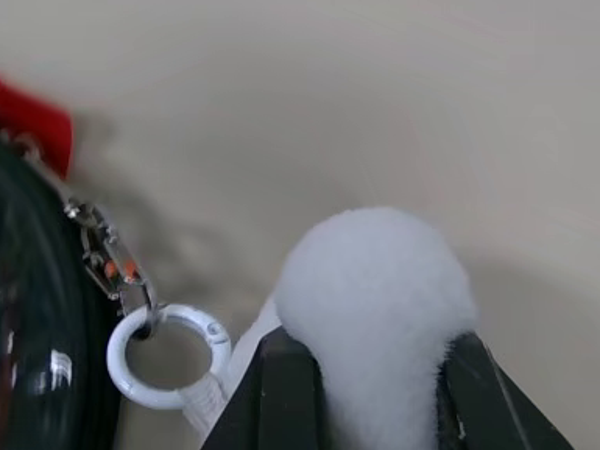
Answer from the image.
The distance between the lens and the white pompom @ (374, 313) is 7.5 centimetres.
Along the camera's viewing axis, the spot at (298, 439) is 6.2 centimetres out.
The depth of the spot at (499, 432) is 6.4 centimetres.
